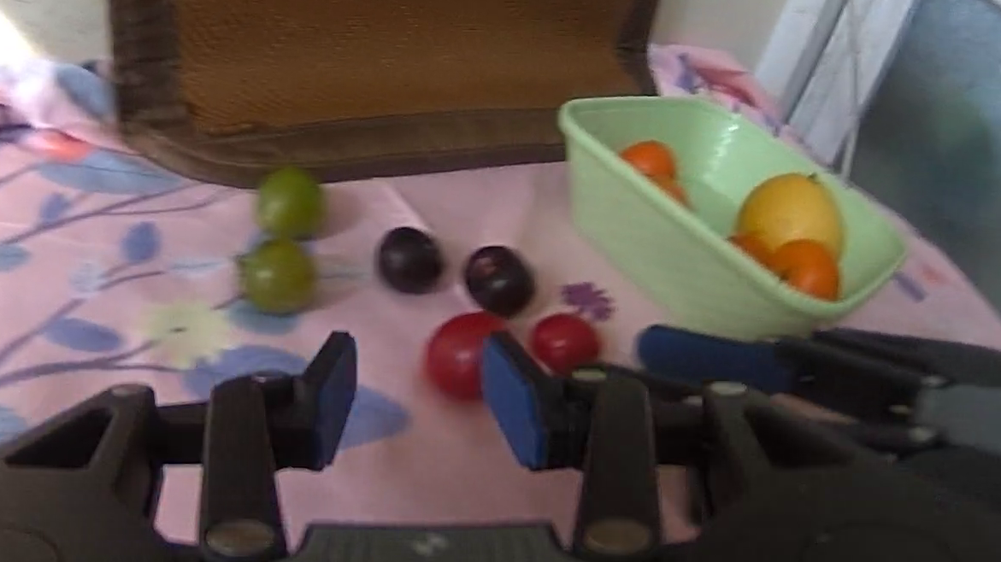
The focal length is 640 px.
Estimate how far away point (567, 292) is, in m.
0.27
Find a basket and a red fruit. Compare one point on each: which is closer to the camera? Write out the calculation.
Basket: pixel (673, 250), depth: about 26.0 cm
Red fruit: pixel (455, 346), depth: about 19.9 cm
Depths: 19.9 < 26.0
Closer to the camera: red fruit
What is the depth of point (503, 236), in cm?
29.3
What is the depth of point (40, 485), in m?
0.06
